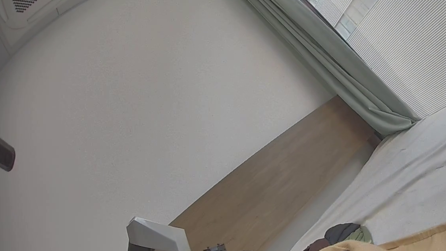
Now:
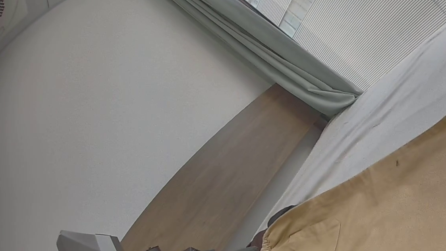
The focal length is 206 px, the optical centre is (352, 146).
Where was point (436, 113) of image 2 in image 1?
out of view
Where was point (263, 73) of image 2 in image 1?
[328, 84]
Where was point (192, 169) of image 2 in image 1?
[253, 166]
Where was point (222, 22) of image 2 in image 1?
[294, 30]
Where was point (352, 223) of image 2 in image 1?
out of view
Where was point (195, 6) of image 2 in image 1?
[268, 10]
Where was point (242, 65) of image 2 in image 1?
[307, 73]
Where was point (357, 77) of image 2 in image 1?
[413, 100]
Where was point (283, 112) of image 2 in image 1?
[341, 125]
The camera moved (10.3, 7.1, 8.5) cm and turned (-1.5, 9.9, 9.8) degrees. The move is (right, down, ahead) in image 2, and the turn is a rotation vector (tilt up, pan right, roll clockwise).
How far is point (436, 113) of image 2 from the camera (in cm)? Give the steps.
Match in image 1: out of view, so can't triangulate
Depth by eye ≈ 34.3 cm
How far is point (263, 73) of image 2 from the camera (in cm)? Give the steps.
Match in image 1: (328, 84)
Lens distortion: too large to triangulate
Depth by eye ≈ 124.8 cm
